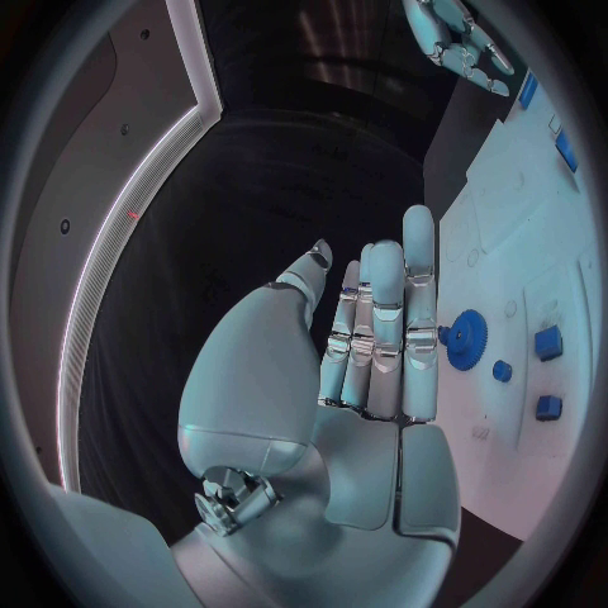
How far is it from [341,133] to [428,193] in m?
0.79

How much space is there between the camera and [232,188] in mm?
795

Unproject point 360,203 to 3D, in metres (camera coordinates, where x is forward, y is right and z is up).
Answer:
(0.708, 0.245, 0.368)

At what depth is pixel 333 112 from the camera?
3.032 feet

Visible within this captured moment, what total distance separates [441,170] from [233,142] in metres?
1.23

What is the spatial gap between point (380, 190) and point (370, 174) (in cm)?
10.3

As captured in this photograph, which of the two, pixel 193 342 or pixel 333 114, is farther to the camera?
pixel 333 114

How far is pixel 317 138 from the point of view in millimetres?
861

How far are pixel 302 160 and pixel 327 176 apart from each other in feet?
0.59

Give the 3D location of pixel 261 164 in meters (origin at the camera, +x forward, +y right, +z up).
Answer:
(0.831, -0.250, 0.634)

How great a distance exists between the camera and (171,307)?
636 millimetres

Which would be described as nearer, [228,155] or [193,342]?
[193,342]

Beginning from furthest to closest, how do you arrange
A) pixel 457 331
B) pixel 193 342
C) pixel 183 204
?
pixel 183 204 > pixel 193 342 > pixel 457 331

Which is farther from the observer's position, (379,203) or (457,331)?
(379,203)

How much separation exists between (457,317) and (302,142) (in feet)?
3.52

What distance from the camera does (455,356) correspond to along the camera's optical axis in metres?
0.16

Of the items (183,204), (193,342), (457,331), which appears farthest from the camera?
(183,204)

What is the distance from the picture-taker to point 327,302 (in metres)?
0.60

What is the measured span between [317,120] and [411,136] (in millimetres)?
621

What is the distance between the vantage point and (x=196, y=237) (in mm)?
723

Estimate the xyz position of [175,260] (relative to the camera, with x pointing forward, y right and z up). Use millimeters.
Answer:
(700, -645, 177)

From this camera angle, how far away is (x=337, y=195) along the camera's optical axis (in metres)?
0.73

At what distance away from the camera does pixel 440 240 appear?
26.7 centimetres
